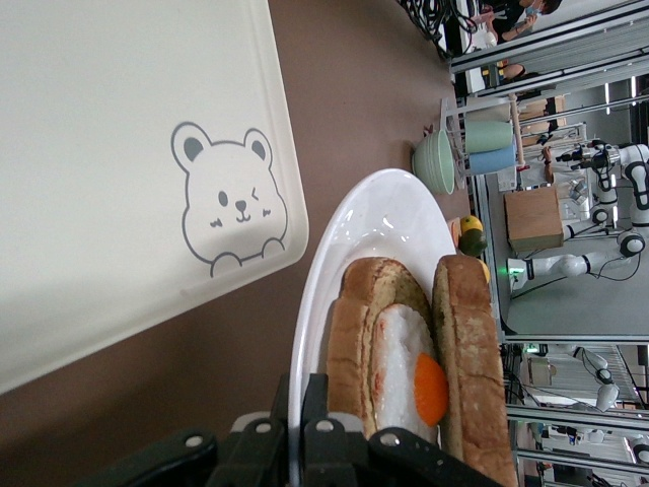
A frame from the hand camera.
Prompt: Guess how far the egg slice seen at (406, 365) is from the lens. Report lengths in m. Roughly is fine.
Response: About 0.19 m

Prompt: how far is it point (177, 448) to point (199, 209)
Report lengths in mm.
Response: About 169 mm

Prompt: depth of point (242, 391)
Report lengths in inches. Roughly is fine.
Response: About 11 in

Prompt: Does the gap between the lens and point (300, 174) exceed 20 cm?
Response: Yes

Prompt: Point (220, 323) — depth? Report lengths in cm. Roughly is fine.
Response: About 26 cm

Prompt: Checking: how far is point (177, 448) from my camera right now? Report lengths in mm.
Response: About 105 mm

